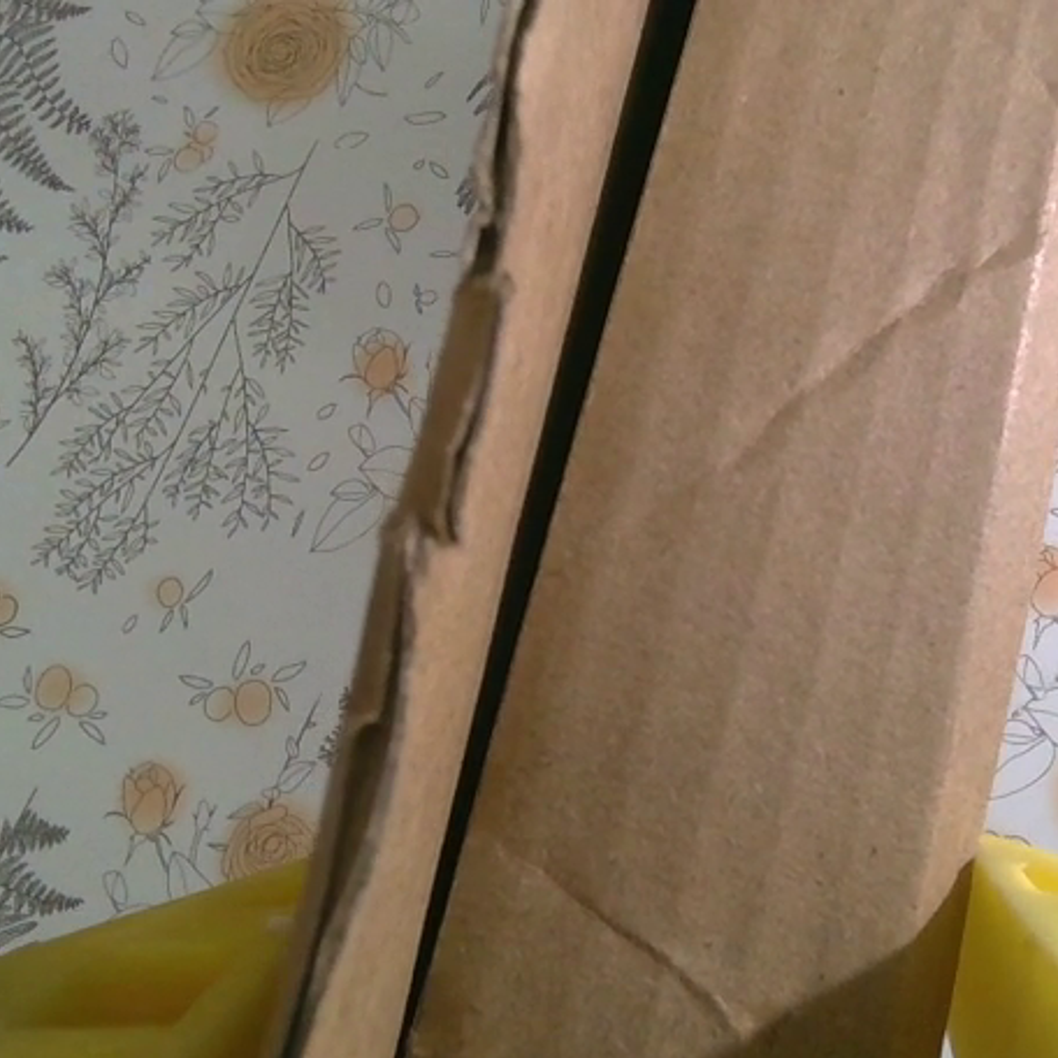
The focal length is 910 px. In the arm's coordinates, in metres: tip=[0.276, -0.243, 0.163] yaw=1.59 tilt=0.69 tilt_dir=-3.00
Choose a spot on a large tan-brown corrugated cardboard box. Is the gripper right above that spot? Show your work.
Large tan-brown corrugated cardboard box: at (706, 917)
Going straight down, the gripper lands at: (661, 889)
Error right in the picture ≈ 0.006 m
Error up in the picture ≈ 0.000 m
Picture right, in the arm's axes = (cos(yaw), sin(yaw)) = (cos(1.59), sin(1.59)) = (-0.019, 1.000)
Picture up, in the arm's axes = (-sin(yaw), cos(yaw)) = (-1.000, -0.019)
Move = error right * picture right + error up * picture up = 0.006 * (-0.019, 1.000) + 0.000 * (-1.000, -0.019) = (0.000, 0.006) m
New position = tip + move = (0.276, -0.243) + (0.000, 0.006) = (0.276, -0.237) m
Length of the move = sqrt(0.000^2 + 0.006^2) = 0.006 m
Lined up (within 0.02 m)? 0.006 < 0.02, so yes
